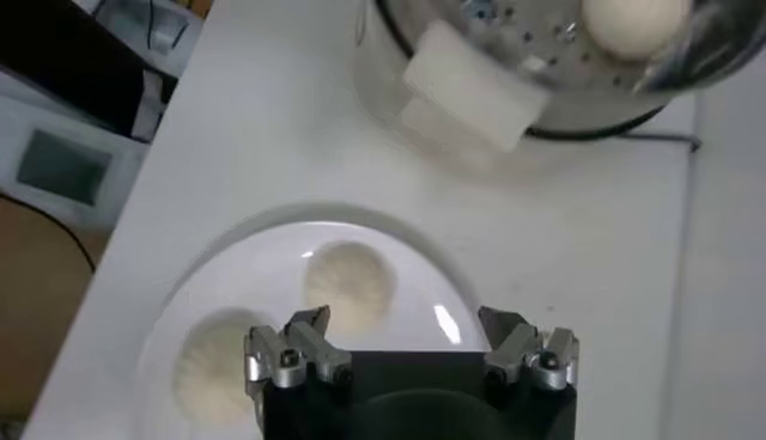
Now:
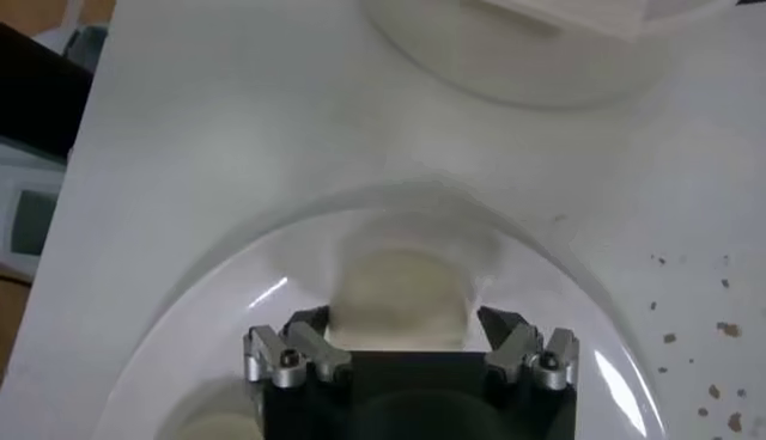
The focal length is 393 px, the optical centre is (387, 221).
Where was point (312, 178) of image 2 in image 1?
[309, 194]
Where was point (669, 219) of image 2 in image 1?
[528, 264]
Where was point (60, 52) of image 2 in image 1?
[90, 9]
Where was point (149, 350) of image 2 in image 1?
[190, 285]
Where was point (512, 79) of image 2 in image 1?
[452, 154]
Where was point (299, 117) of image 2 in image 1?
[308, 151]
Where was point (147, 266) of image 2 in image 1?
[190, 231]
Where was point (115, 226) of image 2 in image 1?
[172, 200]
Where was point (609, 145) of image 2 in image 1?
[503, 210]
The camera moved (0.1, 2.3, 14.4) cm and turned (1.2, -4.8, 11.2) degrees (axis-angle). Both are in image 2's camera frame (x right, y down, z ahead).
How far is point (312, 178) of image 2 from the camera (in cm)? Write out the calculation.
Match in image 1: (309, 194)
Lens distortion: small
Without the rotation = (309, 194) rotated by (-1.2, 4.8, -11.2) degrees = (340, 215)
Parallax in y = 215 - 178 = 37 px
Pixels from centre = 215 - 221 = -6 px
Depth = (focal length × move down - pixels from centre × move ahead) / parallax = (393 × 2.3 - (-6) × 14.4) / 37 = (903.9 - (-86.4)) / 37 = 990.3 / 37 = 26.8 cm
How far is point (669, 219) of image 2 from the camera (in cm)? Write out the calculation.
Match in image 1: (528, 264)
Lens distortion: small
Without the rotation = (528, 264) rotated by (-1.2, 4.8, -11.2) degrees = (573, 241)
Parallax in x = 573 - 669 = -96 px
Pixels from centre = 573 - 387 = 186 px
Depth = (focal length × move right - pixels from centre × move ahead) / parallax = (393 × 0.1 - 186 × 14.4) / (-96) = (39.3 - 2678.4) / (-96) = -2639.1 / (-96) = 27.5 cm
